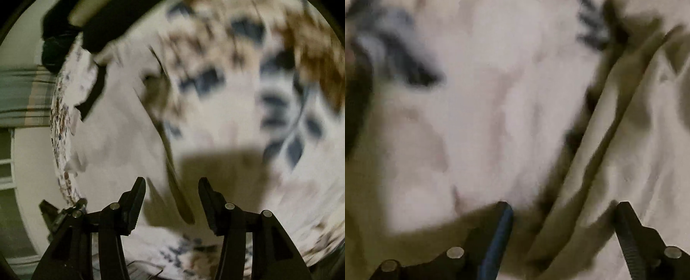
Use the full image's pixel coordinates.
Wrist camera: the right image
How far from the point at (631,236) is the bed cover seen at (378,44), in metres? 0.150 m.
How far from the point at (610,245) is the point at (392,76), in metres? 0.140 m.
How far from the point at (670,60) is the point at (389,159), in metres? 0.179 m.
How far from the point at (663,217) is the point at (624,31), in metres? 0.133 m.
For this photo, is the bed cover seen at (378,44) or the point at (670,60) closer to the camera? The bed cover seen at (378,44).
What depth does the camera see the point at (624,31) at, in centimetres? 14.5 cm.
